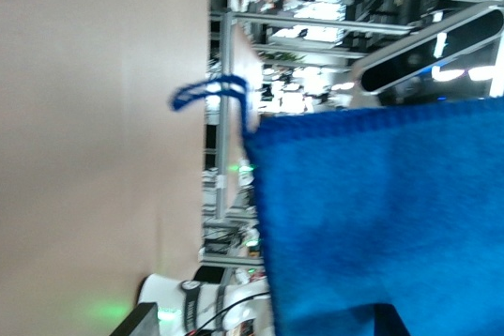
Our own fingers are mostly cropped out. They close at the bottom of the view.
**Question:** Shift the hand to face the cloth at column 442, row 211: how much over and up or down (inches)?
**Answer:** Right 2.7 in and up 2.2 in

